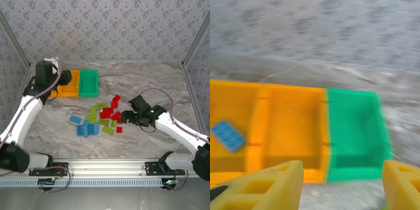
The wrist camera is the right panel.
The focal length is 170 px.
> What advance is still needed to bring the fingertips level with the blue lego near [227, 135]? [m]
Around 0.194 metres forward.
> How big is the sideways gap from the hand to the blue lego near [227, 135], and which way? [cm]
Roughly 21.7 centimetres to the left.
